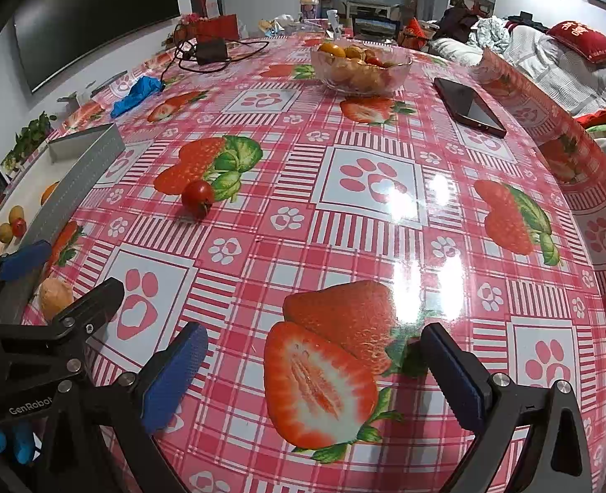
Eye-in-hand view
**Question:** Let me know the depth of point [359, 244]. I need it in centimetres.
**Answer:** About 13.8 cm.

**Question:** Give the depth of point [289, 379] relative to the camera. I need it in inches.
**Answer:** About 3.9 in.

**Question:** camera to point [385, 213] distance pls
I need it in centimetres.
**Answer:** About 15.1 cm.

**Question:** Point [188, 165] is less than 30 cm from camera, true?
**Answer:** Yes.

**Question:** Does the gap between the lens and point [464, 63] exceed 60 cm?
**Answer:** Yes.

